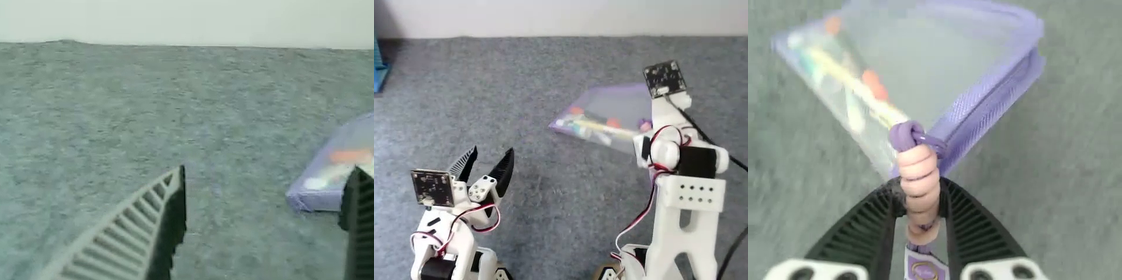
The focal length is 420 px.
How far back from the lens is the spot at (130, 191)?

34.5 cm

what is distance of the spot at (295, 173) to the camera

36.7 cm

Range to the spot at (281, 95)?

44.9 cm

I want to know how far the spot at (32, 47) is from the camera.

48.9 cm

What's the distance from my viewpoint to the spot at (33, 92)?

43.1 cm

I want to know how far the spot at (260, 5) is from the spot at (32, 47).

26.6 cm

